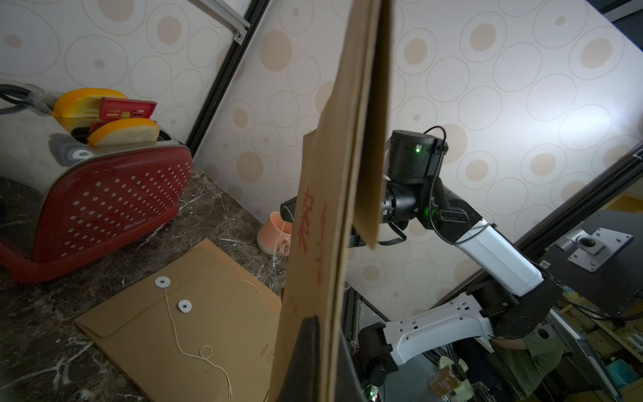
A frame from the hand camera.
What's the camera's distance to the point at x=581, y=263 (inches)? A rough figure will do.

24 in

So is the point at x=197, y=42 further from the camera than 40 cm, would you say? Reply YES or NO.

YES

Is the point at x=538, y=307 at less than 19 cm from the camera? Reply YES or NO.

NO

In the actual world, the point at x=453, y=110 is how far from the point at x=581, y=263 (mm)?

531 mm

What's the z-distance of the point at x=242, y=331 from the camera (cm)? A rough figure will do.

45 cm

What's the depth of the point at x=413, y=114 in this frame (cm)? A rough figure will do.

65 cm

